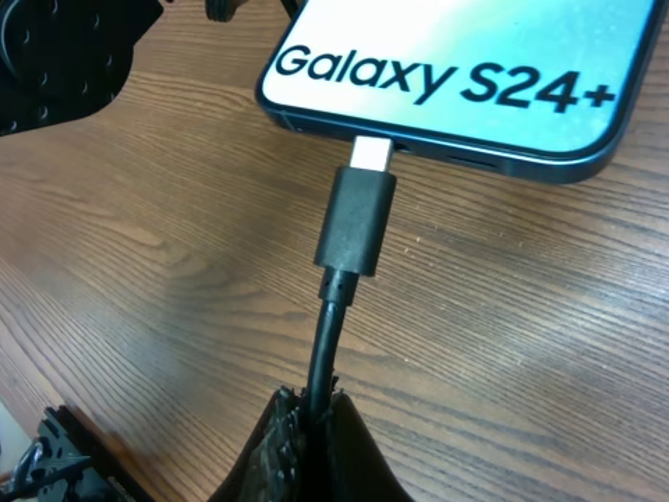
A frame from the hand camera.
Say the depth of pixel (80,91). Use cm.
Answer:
Roughly 15.9 cm.
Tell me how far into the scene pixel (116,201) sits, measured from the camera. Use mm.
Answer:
Roughly 489 mm.
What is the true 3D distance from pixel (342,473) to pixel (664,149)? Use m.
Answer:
Roughly 0.274 m.
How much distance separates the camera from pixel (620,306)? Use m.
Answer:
Roughly 0.246 m.
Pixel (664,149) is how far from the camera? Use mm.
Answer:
Roughly 249 mm.
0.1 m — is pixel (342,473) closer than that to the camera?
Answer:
Yes.
